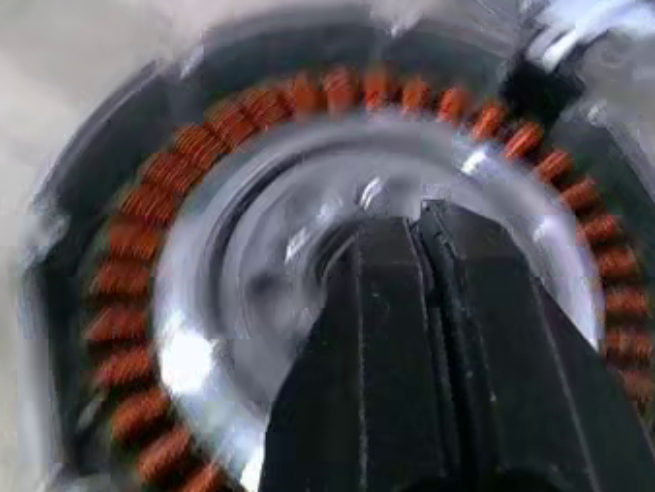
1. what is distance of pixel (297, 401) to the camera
6.6 centimetres
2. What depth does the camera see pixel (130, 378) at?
10.0 centimetres
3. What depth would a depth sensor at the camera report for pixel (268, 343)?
10.1 centimetres
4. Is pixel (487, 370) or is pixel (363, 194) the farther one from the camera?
pixel (363, 194)
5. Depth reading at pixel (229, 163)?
11.4 centimetres
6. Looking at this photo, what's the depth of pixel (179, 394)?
9.8 centimetres
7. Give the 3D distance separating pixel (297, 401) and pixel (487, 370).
1.6 centimetres
